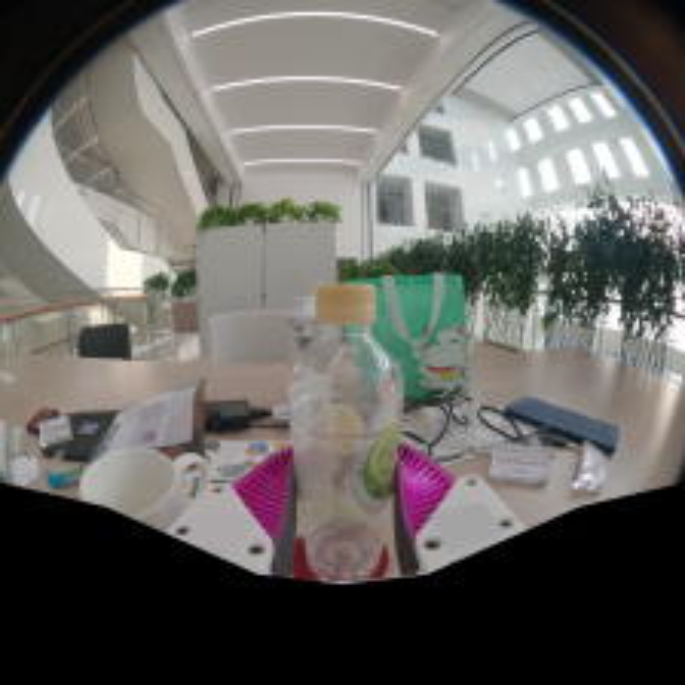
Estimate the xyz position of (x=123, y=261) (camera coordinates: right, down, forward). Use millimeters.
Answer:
(-3776, -1373, 3251)

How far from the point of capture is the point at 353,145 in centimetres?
637.3

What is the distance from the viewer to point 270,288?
2710mm

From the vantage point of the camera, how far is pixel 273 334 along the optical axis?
91.7 centimetres

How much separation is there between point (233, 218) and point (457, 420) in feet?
10.054

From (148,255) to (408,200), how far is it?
22.520ft

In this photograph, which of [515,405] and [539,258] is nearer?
[515,405]

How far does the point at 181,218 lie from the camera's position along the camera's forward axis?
5.305m

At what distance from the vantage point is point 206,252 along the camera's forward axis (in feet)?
8.362

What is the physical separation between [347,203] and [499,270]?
6072 mm

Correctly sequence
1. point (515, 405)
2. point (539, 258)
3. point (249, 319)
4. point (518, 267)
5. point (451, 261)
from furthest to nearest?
point (451, 261), point (518, 267), point (539, 258), point (249, 319), point (515, 405)

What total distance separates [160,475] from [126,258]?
5083 mm

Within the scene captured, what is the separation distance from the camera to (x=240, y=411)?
1.384 ft

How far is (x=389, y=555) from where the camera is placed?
0.176 m

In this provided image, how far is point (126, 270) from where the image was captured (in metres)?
3.378

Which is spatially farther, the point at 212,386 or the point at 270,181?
the point at 270,181

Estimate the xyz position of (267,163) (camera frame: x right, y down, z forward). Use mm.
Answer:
(-2446, -5773, 7048)

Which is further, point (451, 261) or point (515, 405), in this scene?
point (451, 261)

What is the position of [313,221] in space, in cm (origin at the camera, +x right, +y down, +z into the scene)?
(-32.6, -132.6, 276.0)

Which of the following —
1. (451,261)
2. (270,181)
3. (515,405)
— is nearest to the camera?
(515,405)

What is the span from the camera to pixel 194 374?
2.248 feet

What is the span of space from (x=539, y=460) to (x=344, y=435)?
0.330 m

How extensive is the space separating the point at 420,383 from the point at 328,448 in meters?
0.443
